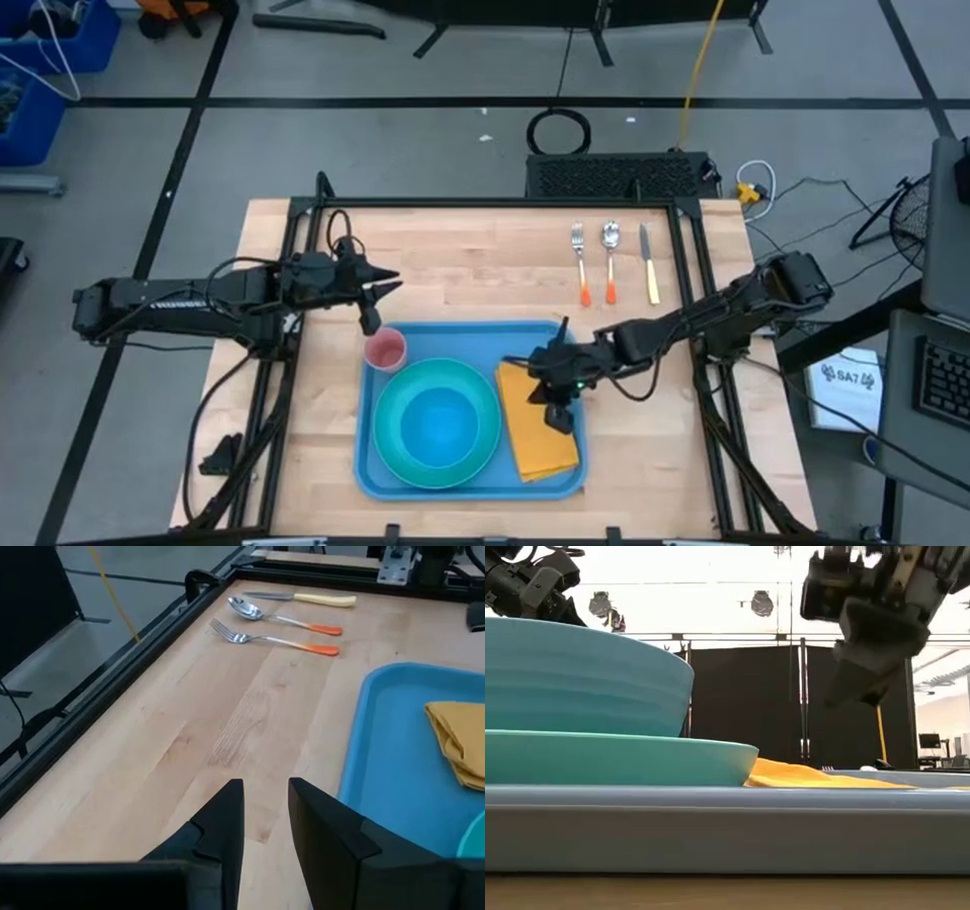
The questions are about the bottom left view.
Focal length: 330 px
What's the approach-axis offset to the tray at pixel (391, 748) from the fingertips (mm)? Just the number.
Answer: 230
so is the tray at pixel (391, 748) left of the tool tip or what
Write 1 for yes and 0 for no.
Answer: 0
